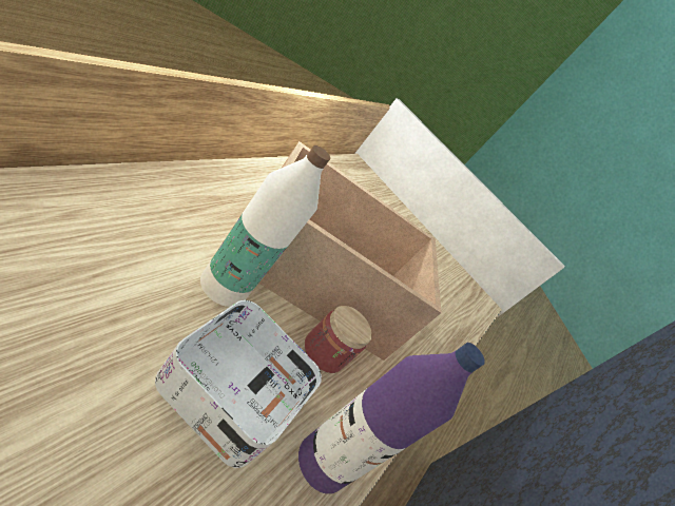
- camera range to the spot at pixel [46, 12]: 220.8 cm
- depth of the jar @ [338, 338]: 75.0 cm
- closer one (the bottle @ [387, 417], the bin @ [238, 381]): the bottle
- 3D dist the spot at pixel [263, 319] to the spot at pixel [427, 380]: 29.3 cm
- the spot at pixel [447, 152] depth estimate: 142.3 cm
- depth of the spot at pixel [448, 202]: 145.5 cm
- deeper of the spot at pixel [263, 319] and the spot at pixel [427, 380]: the spot at pixel [263, 319]
